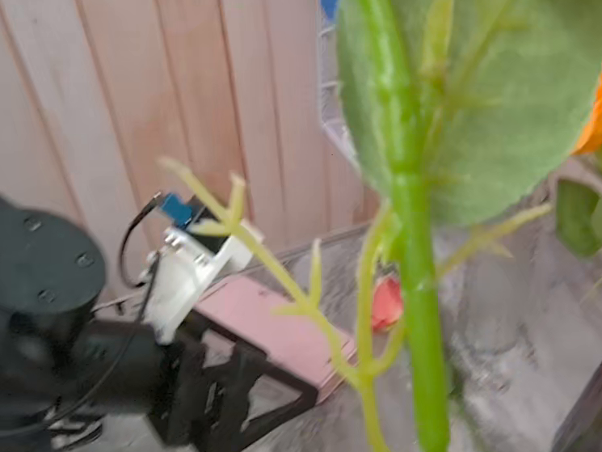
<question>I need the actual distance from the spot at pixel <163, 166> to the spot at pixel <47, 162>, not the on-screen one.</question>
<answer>About 121 mm.</answer>
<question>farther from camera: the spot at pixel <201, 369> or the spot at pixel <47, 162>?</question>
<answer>The spot at pixel <47, 162>.</answer>
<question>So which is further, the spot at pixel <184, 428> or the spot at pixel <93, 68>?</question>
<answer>The spot at pixel <93, 68>.</answer>
